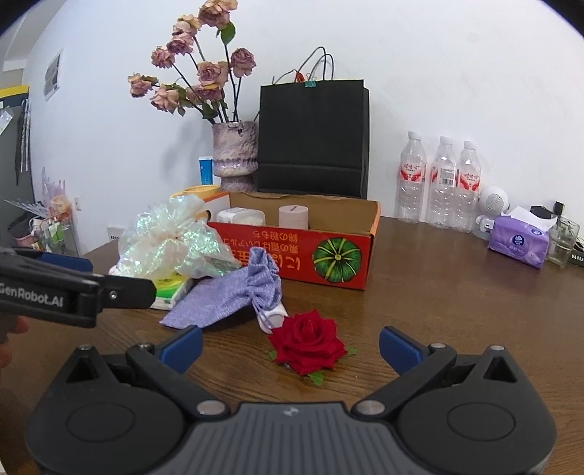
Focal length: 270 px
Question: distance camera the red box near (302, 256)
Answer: 33.2 cm

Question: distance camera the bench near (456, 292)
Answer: 32.1 cm

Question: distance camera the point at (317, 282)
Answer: 34.2 cm

